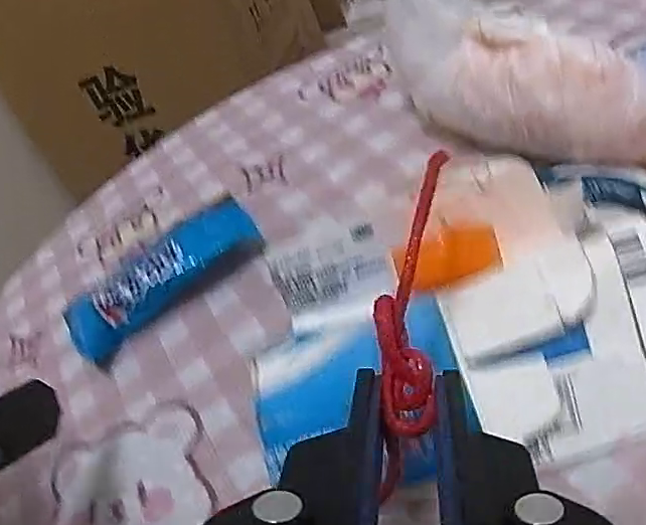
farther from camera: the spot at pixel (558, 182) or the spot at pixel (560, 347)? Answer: spot at pixel (558, 182)
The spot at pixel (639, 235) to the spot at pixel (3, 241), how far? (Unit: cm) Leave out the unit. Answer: 98.4
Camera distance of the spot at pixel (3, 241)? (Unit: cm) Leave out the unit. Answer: 92.0
